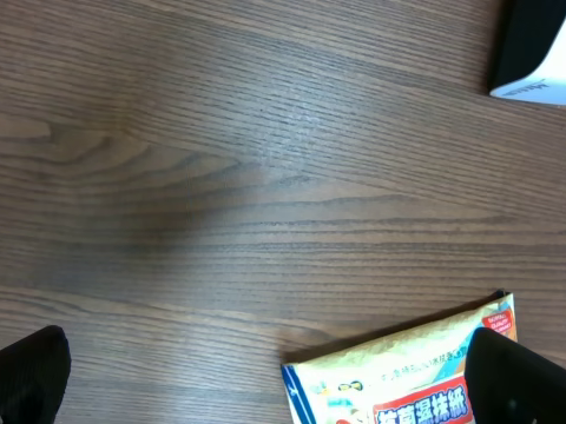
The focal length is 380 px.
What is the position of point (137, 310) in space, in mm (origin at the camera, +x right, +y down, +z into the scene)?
(-115, 77, 294)

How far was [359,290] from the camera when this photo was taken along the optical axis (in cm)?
33.0

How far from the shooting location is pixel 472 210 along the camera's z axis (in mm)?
334

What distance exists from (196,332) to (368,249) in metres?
0.158

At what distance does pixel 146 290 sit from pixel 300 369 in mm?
140

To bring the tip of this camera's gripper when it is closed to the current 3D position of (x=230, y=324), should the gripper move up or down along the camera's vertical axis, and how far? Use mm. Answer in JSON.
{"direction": "down", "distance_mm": 59}

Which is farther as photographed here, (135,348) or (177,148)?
(135,348)

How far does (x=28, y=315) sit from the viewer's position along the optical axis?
0.912 feet

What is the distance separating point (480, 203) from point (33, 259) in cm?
36.0

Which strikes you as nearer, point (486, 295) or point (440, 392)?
point (440, 392)

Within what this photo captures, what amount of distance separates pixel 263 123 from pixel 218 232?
0.294ft

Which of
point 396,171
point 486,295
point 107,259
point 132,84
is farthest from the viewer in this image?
point 486,295

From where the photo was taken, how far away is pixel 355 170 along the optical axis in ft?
1.001

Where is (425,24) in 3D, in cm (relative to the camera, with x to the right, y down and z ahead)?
(10.6, -14.1, 29.1)

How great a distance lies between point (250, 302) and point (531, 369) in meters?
0.252

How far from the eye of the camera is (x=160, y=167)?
0.902 feet

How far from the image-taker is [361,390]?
315 millimetres

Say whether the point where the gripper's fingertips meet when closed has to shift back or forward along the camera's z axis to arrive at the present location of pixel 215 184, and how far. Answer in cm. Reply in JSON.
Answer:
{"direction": "forward", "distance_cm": 19.0}

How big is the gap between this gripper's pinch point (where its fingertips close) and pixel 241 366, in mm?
250

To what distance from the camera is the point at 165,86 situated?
264 mm

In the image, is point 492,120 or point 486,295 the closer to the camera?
point 492,120

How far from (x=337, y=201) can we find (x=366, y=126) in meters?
0.062

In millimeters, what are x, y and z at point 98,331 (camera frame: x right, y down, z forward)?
(-145, 94, 292)

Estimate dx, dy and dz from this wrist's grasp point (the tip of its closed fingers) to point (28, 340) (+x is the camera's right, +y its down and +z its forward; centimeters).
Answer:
(-4.9, -0.6, -1.6)

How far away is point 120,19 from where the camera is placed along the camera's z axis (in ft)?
0.816

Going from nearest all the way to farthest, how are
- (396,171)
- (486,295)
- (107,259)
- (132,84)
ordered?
(132,84), (107,259), (396,171), (486,295)

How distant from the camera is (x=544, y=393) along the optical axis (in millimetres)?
72
